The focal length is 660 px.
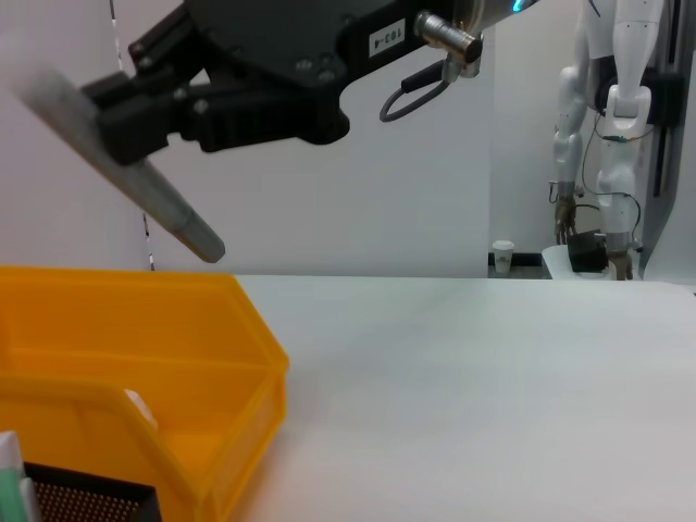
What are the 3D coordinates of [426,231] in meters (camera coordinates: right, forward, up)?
(0.098, 0.748, 0.037)

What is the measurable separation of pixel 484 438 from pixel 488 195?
1.119ft

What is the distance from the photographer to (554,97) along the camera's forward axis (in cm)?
235.1

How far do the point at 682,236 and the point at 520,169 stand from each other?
27.23 inches

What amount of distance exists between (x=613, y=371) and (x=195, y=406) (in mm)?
323

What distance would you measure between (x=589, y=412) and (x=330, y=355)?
21.4 centimetres

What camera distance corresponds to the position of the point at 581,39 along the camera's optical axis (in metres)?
1.917

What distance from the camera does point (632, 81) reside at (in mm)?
1676

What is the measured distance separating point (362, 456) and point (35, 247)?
351mm

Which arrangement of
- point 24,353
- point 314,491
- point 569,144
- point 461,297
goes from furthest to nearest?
1. point 569,144
2. point 461,297
3. point 24,353
4. point 314,491

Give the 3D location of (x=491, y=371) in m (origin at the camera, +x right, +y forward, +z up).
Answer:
(0.122, 0.538, -0.087)

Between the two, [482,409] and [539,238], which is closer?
[482,409]

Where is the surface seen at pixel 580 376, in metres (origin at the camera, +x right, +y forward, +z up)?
(0.188, 0.523, -0.089)

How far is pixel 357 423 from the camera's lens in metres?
0.476

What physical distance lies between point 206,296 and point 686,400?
1.148 feet

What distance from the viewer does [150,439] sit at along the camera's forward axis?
311 mm

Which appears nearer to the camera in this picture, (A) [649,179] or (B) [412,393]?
(B) [412,393]

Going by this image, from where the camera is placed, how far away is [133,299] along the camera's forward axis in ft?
1.453

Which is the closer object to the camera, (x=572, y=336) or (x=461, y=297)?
(x=572, y=336)

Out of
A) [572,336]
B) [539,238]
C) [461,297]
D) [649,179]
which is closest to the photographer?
[572,336]

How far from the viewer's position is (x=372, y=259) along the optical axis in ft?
2.517

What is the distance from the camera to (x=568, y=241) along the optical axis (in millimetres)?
2150

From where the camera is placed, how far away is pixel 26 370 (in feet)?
1.567
